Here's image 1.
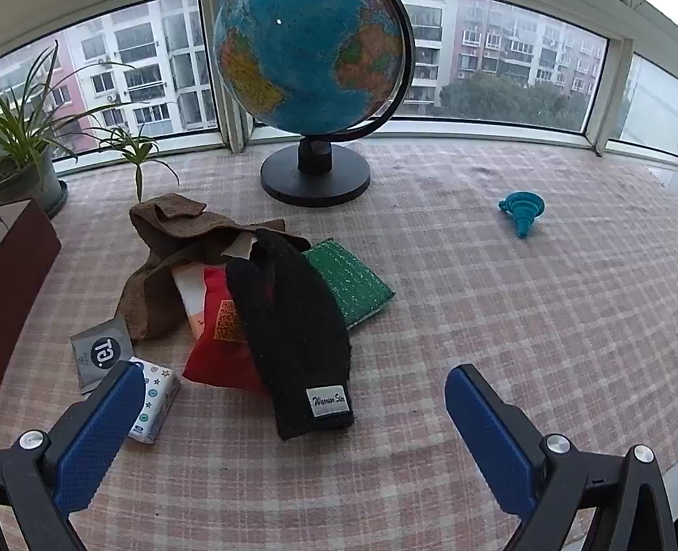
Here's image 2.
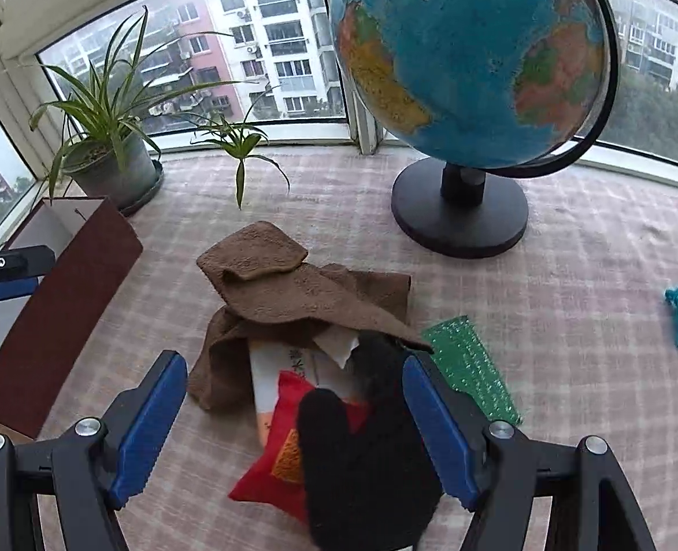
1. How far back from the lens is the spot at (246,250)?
28.1 centimeters
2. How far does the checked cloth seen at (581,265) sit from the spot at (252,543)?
42.2 centimeters
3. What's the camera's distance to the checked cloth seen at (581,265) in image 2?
33.8 centimeters
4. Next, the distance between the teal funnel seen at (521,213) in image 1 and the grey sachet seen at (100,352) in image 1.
56.8 centimeters
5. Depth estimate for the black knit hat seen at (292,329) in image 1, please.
27.9 centimeters
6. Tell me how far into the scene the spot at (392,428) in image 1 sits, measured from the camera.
29.6 centimeters
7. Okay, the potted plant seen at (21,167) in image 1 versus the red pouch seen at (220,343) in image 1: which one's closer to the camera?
The red pouch
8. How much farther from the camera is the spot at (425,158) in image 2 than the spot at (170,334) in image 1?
11.3 centimeters
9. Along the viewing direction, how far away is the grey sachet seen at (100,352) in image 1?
31.1 centimeters
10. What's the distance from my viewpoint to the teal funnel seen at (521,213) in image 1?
47.0 centimeters
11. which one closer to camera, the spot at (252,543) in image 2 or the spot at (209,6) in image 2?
The spot at (252,543) in image 2
